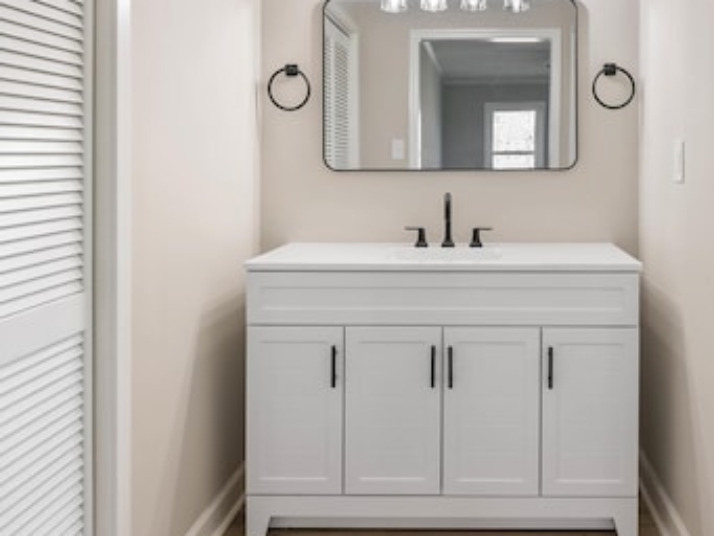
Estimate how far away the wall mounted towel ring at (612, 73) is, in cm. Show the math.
Edges: (613, 62), (613, 110)
Real span ≈ 18.2 cm
Span in pixels = 110 − 62 = 48 px
Focal length ≈ 800 px
Depth = focal length × real span ÷ span in pixels = 800 × 18.2 ÷ 48 = 303.3 cm
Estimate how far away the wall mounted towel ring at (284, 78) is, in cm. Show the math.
Edges: (288, 63), (288, 112)
Real span ≈ 18.6 cm
Span in pixels = 112 − 63 = 49 px
Depth = focal length × real span ÷ span in pixels = 800 × 18.6 ÷ 49 = 303.7 cm
